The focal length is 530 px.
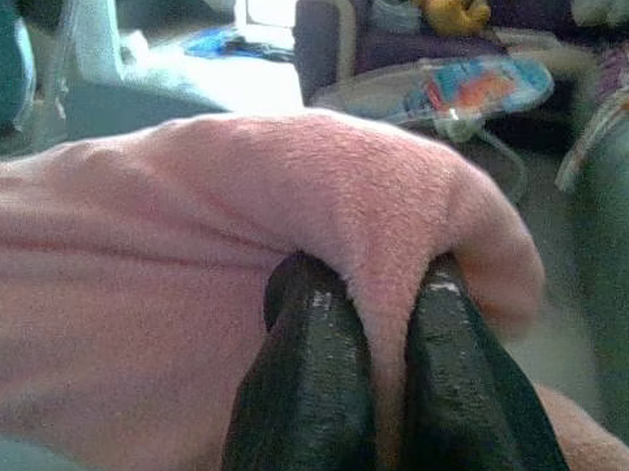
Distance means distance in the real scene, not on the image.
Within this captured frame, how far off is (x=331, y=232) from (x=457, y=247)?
0.84 inches

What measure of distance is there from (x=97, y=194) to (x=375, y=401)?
8.1 centimetres

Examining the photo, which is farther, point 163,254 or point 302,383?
point 163,254

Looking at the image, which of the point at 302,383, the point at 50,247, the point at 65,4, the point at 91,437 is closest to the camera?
the point at 302,383

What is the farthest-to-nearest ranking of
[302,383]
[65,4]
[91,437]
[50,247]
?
1. [65,4]
2. [50,247]
3. [91,437]
4. [302,383]

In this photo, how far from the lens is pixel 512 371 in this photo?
6.3 cm

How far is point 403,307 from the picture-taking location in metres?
0.068

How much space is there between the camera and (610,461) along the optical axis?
0.088 meters

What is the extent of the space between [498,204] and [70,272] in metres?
0.088

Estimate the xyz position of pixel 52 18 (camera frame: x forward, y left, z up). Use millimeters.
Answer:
(826, 411, 340)

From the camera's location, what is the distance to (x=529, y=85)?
4.346 feet

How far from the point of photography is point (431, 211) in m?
0.079

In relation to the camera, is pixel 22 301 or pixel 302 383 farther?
pixel 22 301

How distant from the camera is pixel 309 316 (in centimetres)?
6.6

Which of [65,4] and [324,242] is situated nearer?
[324,242]

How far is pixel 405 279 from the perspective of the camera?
70 millimetres

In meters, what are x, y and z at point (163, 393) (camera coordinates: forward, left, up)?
(0.098, 0.028, -0.029)

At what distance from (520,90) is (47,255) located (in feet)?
4.572

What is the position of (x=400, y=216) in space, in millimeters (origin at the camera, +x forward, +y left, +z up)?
(75, -12, 3)

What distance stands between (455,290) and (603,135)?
116.1 centimetres

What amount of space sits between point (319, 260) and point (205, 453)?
4.1 centimetres

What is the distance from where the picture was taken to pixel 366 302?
68 mm

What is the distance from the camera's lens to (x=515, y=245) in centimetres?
9.9
